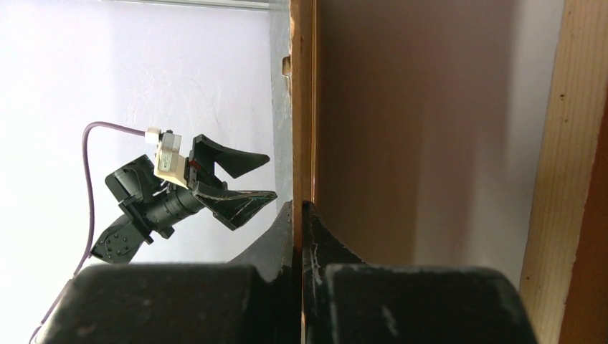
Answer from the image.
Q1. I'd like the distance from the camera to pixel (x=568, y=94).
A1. In camera coordinates, pixel (x=568, y=94) has a depth of 3.4 inches.

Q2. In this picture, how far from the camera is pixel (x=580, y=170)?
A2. Pixel (x=580, y=170) is at a depth of 3.4 inches.

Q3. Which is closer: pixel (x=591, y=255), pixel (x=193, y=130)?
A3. For pixel (x=591, y=255) versus pixel (x=193, y=130), closer to the camera is pixel (x=591, y=255).

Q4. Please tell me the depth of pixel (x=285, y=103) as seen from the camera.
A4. The image puts pixel (x=285, y=103) at a depth of 24.7 inches.

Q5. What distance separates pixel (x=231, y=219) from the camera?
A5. Pixel (x=231, y=219) sits 18.1 inches from the camera.

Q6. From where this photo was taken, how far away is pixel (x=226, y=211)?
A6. In camera coordinates, pixel (x=226, y=211) has a depth of 17.7 inches.

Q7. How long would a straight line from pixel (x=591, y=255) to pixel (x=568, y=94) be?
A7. The distance separating pixel (x=591, y=255) and pixel (x=568, y=94) is roughly 1.8 inches.

